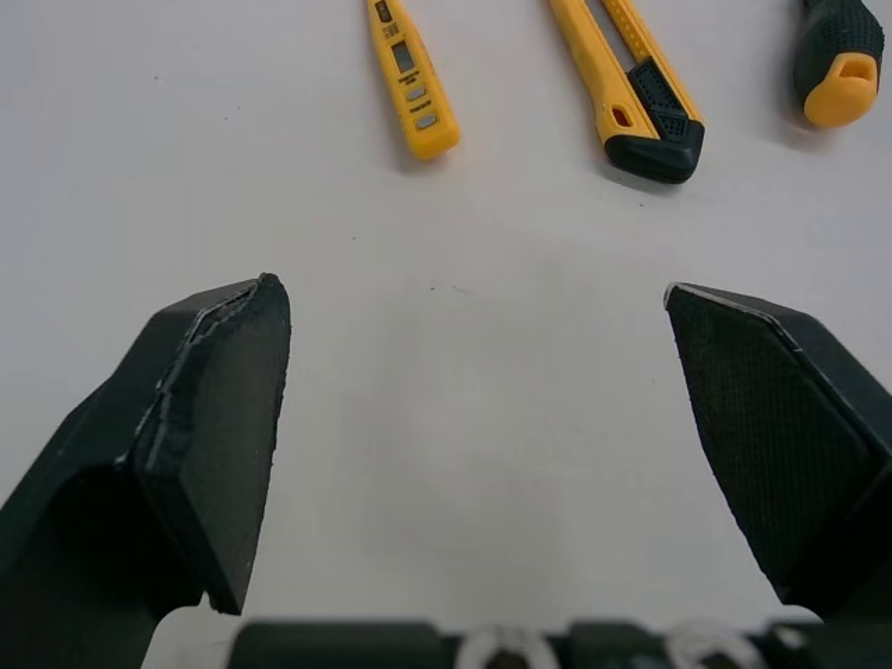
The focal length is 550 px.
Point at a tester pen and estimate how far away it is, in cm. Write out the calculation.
Position in the image: (407, 77)
Edges: (386, 84), (434, 69)
Size in the image = sqrt((434 - 386)^2 + (84 - 69)^2) = 50 px
Real size: about 1.8 cm
Distance = focal length * real size / size in the image = 550 * 1.8 / 50 = 19.8 cm
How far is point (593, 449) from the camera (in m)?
0.133
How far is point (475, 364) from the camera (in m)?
0.150
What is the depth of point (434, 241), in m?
0.172
